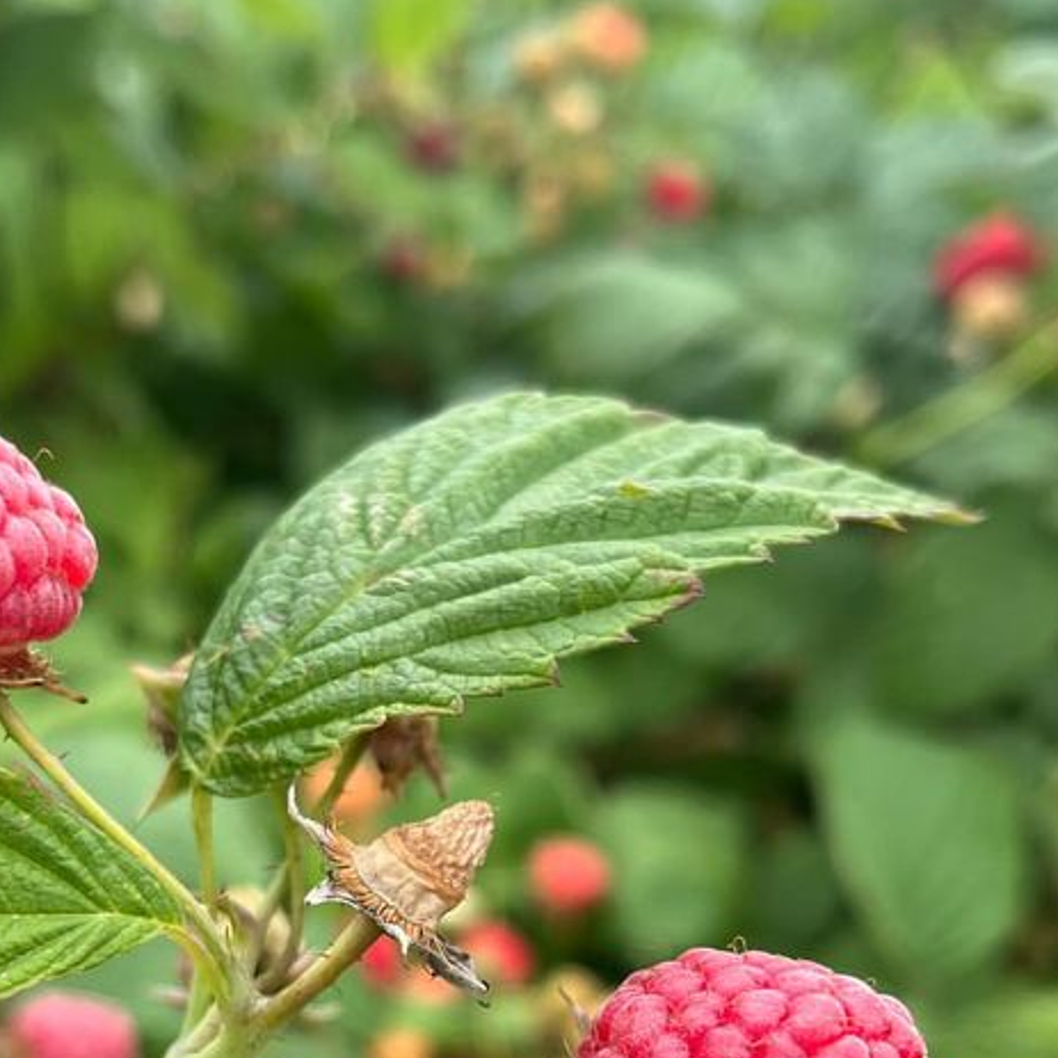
The vector from the point at (485, 524) to the large green leaf near (490, 567) has a length of 0.5 centimetres.
Straight-line distance, the point at (385, 622) to the point at (433, 595): 0.3 centimetres.
Looking through the camera, the large green leaf near (490, 567) is about 16.3 centimetres away.
The camera depth at the point at (433, 595) is 16.3 centimetres.
From where the picture was taken, the point at (385, 622) is about 16.2 centimetres away.
The camera depth at the point at (325, 588) is 16.4 centimetres.
The estimated depth of the point at (485, 524) from the camera is 16.7 centimetres.
